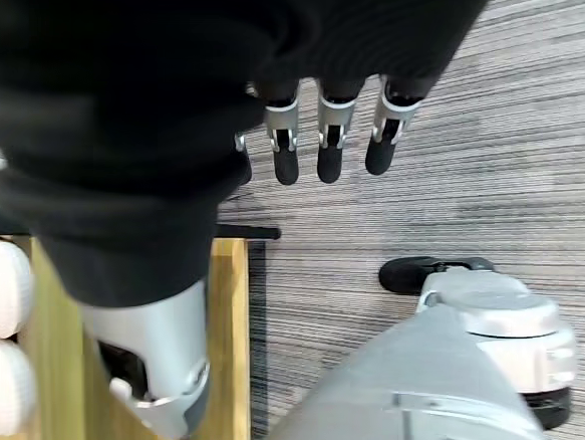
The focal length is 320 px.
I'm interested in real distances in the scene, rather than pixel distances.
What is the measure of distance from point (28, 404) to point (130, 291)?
0.354 metres

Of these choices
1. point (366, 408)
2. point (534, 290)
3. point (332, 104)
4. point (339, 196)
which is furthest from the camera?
point (339, 196)

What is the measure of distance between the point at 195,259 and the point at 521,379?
271mm

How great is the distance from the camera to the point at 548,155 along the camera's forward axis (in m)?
0.508

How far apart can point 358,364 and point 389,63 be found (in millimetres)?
126

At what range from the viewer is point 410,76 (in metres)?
0.081

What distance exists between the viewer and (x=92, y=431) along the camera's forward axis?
342 millimetres

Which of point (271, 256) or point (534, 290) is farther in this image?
point (271, 256)

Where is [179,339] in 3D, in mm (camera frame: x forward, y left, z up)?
(66, 24, -26)

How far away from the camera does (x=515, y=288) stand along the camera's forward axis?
0.306 meters

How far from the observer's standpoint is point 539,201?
50.9 centimetres

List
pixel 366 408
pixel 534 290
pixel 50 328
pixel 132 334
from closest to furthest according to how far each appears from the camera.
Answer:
pixel 132 334 → pixel 366 408 → pixel 50 328 → pixel 534 290

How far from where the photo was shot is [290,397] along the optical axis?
65.7 centimetres

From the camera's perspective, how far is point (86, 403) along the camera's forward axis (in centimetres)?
33.4

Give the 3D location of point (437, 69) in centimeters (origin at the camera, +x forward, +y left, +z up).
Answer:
(8.1, -3.5, 3.6)

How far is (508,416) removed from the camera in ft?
0.360

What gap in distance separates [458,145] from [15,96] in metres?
0.613

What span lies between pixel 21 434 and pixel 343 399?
370 millimetres

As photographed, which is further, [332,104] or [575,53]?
[575,53]

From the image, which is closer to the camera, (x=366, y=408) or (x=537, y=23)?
(x=366, y=408)

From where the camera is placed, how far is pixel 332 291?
0.631 metres

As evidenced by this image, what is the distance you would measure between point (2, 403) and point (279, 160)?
348mm

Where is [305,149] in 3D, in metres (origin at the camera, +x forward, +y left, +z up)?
(0.672, -0.026, 0.146)
